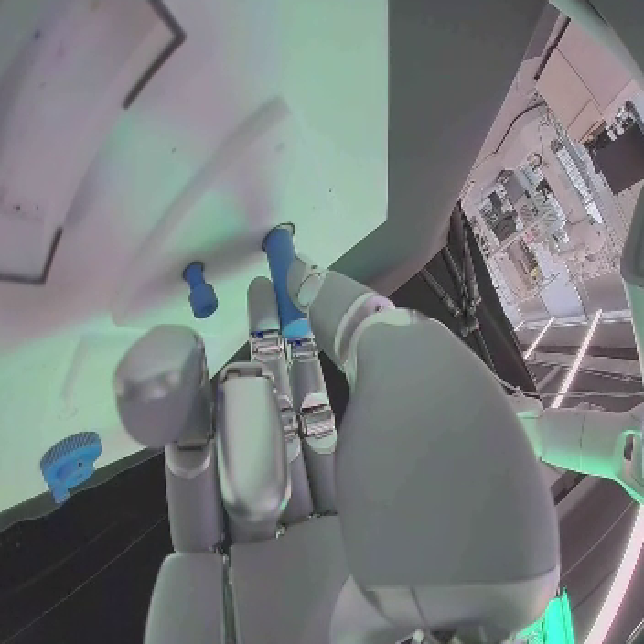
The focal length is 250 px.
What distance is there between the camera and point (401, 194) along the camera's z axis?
20.5 cm

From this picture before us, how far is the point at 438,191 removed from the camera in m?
0.247

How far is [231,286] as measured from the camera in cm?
15.3

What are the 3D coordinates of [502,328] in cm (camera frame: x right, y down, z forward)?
(105.6, -0.1, 120.3)

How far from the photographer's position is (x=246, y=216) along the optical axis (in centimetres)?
11.6

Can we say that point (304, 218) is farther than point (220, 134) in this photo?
Yes

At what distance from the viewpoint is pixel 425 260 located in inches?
21.32

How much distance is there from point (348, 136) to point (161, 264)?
102 mm

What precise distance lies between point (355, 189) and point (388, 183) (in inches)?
1.47

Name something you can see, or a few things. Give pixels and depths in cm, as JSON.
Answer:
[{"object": "blue peg", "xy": [282, 282], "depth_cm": 13.0}]

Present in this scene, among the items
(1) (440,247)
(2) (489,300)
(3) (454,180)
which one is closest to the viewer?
(3) (454,180)

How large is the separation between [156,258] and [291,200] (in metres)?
0.072

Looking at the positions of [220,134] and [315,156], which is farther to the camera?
[315,156]

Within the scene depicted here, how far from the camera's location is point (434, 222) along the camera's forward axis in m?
0.340

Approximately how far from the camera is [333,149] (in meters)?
0.119

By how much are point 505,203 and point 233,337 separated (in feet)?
11.149

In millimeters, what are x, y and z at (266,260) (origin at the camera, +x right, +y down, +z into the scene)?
(-36, -32, 156)

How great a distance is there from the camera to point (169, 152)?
7.1 cm
